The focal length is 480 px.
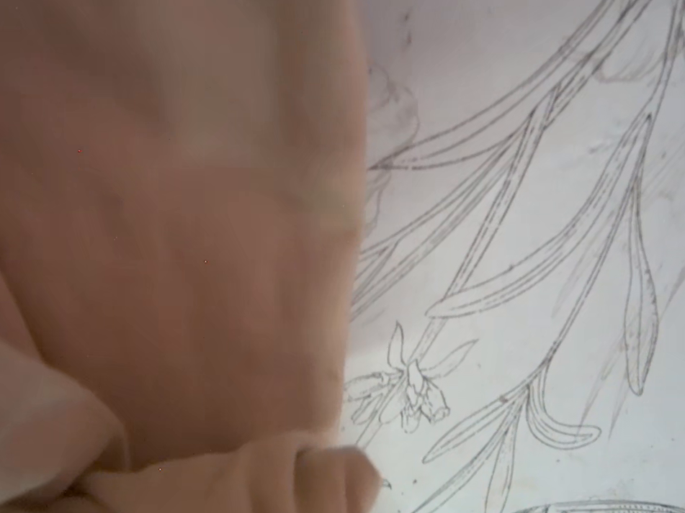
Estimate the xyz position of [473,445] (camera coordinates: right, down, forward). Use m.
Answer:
(0.045, 0.061, 0.166)

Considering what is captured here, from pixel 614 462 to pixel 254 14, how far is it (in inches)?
7.68

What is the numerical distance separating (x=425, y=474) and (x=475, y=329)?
0.054m

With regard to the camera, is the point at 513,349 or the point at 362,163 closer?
the point at 362,163

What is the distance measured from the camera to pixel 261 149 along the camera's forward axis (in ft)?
0.348

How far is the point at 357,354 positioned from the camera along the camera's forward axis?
14.1 centimetres

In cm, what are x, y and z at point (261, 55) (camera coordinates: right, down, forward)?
(-1.7, -3.7, 10.0)

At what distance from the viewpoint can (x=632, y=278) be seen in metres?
0.158

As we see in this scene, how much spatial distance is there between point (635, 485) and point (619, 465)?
17mm

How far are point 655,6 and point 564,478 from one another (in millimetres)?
149

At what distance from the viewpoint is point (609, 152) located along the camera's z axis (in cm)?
14.0

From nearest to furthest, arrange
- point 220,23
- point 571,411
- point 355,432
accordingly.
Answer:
point 220,23 < point 355,432 < point 571,411

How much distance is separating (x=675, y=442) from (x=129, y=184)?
0.710 ft

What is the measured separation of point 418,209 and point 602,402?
0.345ft

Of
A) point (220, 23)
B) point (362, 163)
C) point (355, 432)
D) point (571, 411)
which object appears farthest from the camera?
point (571, 411)

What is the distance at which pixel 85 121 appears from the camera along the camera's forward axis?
0.094m

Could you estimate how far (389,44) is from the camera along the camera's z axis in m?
0.115

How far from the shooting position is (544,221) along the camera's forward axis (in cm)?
14.2

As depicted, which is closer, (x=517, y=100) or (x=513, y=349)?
(x=517, y=100)

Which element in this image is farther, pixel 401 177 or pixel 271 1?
pixel 401 177

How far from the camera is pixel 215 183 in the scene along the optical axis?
0.105 m

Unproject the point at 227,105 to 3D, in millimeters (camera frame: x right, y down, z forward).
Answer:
(-24, -28, 101)

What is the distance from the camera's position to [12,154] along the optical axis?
0.307 ft
